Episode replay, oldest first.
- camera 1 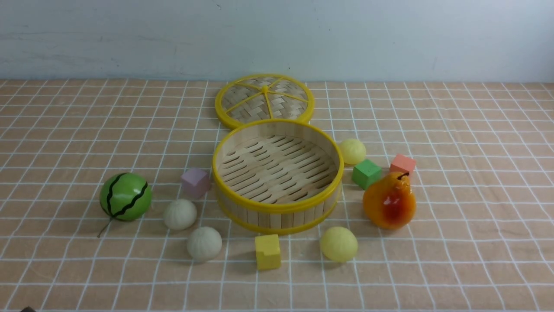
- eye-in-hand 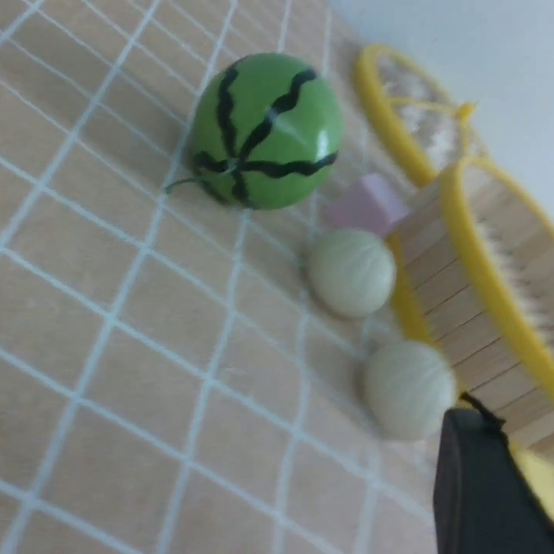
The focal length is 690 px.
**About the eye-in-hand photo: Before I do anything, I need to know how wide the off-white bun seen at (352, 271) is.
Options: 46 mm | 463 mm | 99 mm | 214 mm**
46 mm

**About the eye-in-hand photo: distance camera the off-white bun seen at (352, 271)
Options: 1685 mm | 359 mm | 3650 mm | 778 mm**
359 mm

